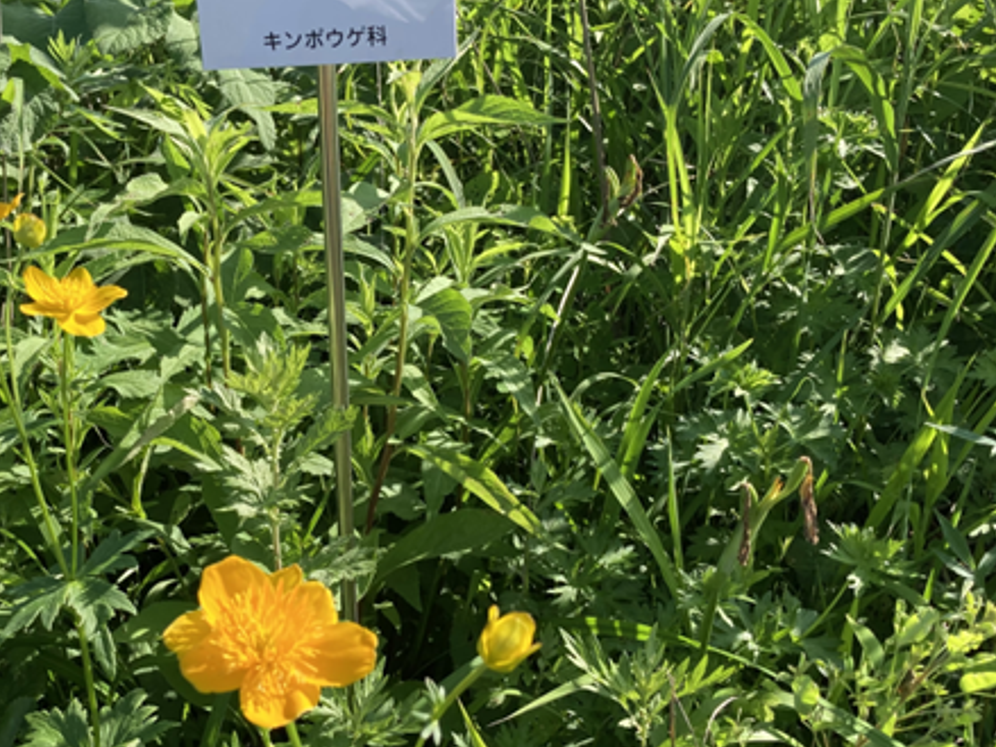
Input: Estimate depth: the metal stake seen at (336, 298). Round it. Say it as you would aloud.
Output: fifty-nine centimetres
Input: Estimate depth: the yellow-orange flower seen at (268, 641). Round it. Say it as you would aloud.
Output: forty-five centimetres
Input: how wide is the yellow-orange flower seen at (268, 641), more than 5 centimetres?
Output: yep
